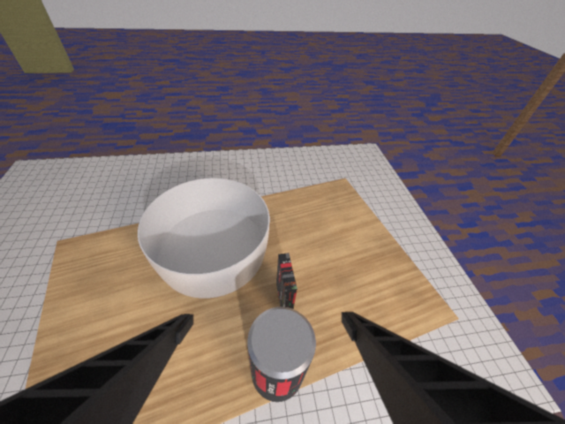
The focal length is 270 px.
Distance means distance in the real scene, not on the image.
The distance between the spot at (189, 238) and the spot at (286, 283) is 0.22 metres.
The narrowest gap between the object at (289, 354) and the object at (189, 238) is 0.09 metres.
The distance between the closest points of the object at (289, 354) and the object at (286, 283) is 0.04 metres.
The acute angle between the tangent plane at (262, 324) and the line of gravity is 89°.
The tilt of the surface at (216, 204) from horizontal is 82°.
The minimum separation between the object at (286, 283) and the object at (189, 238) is 0.03 metres.
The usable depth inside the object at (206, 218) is 0.07 metres.
